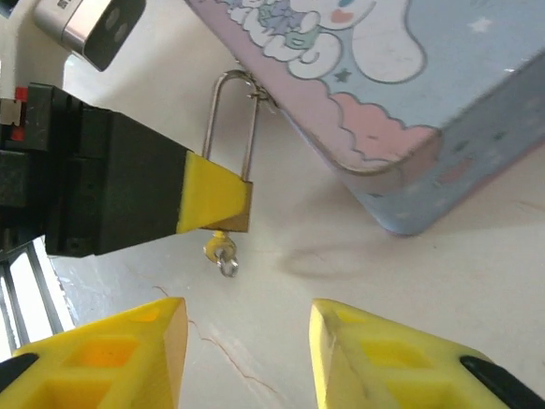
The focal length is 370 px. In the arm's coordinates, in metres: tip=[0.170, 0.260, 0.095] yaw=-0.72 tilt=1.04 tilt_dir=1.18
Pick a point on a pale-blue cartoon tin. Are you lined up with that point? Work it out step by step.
Pale-blue cartoon tin: pixel (367, 72)
Spot straight below the gripper: (340, 342)
Offset right in the picture ~ 0.038 m
Offset up in the picture ~ 0.077 m
Picture right, in the arm's axes = (cos(yaw), sin(yaw)) = (cos(-0.72), sin(-0.72)) = (0.752, -0.659)
Picture up, in the arm's axes = (-sin(yaw), cos(yaw)) = (0.659, 0.752)
Move = offset right * picture right + offset up * picture up = 0.038 * (0.752, -0.659) + 0.077 * (0.659, 0.752) = (0.079, 0.033) m
Goal = tip + move = (0.170, 0.260) + (0.079, 0.033) = (0.249, 0.293) m
Length of the move = sqrt(0.079**2 + 0.033**2) = 0.086 m
Lined up (within 0.02 m)? 0.086 >= 0.02, so no
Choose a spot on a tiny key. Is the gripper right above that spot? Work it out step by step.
Tiny key: pixel (221, 252)
Spot straight below the gripper: (340, 342)
Offset right in the picture ~ -0.060 m
Offset up in the picture ~ 0.049 m
Picture right, in the arm's axes = (cos(yaw), sin(yaw)) = (cos(-0.72), sin(-0.72)) = (0.752, -0.659)
Picture up, in the arm's axes = (-sin(yaw), cos(yaw)) = (0.659, 0.752)
Move = offset right * picture right + offset up * picture up = -0.060 * (0.752, -0.659) + 0.049 * (0.659, 0.752) = (-0.013, 0.076) m
Goal = tip + move = (0.170, 0.260) + (-0.013, 0.076) = (0.157, 0.336) m
Length of the move = sqrt((-0.013)**2 + 0.076**2) = 0.077 m
Lined up (within 0.02 m)? 0.077 >= 0.02, so no
